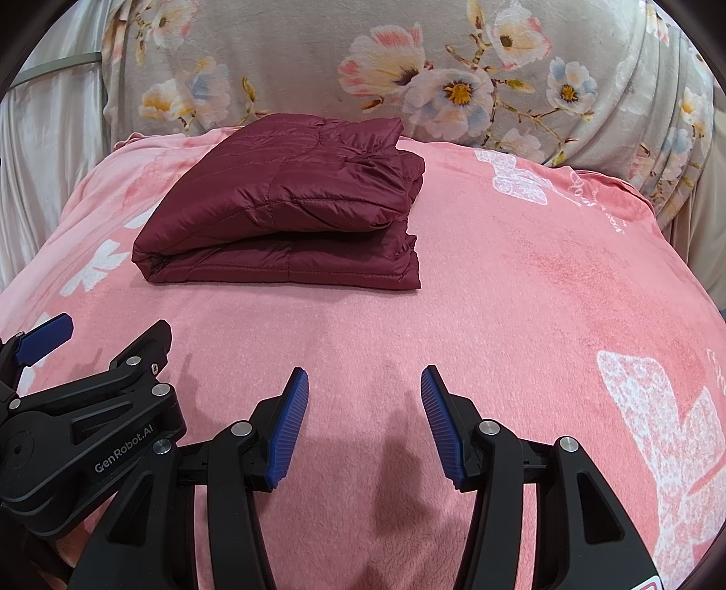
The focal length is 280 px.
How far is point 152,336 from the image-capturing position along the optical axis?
0.353 ft

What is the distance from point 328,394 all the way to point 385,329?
57 millimetres

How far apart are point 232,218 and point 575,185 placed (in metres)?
0.738

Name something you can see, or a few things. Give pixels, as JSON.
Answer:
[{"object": "grey floral cover", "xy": [318, 59]}]

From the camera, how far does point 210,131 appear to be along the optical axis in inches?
20.93

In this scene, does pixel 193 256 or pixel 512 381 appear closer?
pixel 512 381

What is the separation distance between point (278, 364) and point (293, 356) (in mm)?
10

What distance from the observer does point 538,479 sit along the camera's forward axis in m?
0.061

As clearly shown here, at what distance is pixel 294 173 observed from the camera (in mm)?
175

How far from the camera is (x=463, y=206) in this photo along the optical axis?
0.333m

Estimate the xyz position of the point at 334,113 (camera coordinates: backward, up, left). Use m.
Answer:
(-0.519, 0.427, 0.068)

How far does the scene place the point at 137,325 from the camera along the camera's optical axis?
0.170 metres

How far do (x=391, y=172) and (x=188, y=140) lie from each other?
64.4 cm

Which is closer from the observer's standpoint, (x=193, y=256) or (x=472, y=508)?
(x=472, y=508)

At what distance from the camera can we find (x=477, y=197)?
36.2cm

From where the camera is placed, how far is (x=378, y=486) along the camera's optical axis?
0.357 ft

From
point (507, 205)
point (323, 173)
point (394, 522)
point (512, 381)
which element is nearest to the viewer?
point (394, 522)

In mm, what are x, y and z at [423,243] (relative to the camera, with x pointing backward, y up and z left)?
(-259, 58, -56)
